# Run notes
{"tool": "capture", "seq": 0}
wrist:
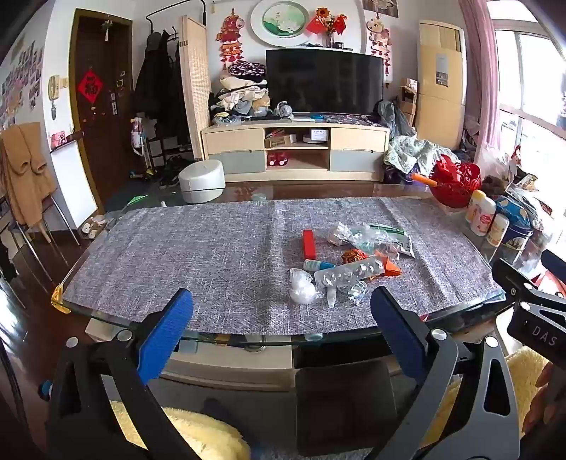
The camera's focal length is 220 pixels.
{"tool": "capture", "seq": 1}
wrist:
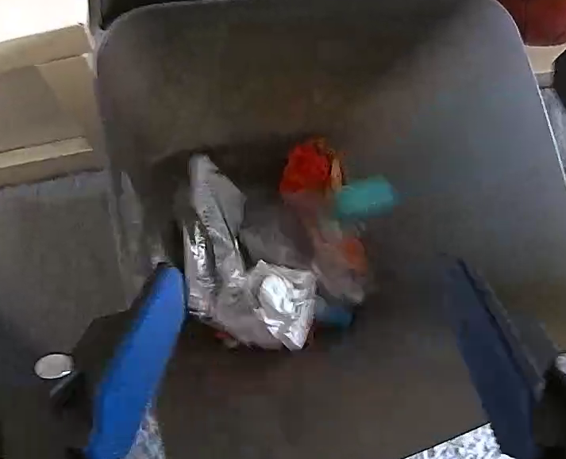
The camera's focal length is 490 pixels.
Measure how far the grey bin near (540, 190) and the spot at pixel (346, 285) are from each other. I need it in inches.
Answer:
The actual distance between the grey bin near (540, 190) and the spot at pixel (346, 285) is close to 7.8 inches.
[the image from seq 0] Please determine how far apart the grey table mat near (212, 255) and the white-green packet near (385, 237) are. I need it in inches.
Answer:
The estimated distance from the white-green packet near (385, 237) to the grey table mat near (212, 255) is 13.7 inches.
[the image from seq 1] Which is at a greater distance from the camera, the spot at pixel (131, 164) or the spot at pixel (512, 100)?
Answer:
Of the spot at pixel (131, 164) and the spot at pixel (512, 100), the camera is farther from the spot at pixel (512, 100).
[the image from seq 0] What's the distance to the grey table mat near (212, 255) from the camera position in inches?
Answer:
In camera coordinates, the grey table mat near (212, 255) has a depth of 16.6 inches.
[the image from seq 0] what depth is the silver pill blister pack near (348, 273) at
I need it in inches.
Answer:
The image puts the silver pill blister pack near (348, 273) at a depth of 12.4 inches.
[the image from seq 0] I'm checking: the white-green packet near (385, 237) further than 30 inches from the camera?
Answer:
No.
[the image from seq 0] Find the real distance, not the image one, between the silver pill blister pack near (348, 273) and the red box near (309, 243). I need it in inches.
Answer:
distance from the silver pill blister pack near (348, 273) to the red box near (309, 243) is roughly 4.6 inches
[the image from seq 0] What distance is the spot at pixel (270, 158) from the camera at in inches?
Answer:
The camera sees the spot at pixel (270, 158) at a depth of 68.1 inches.
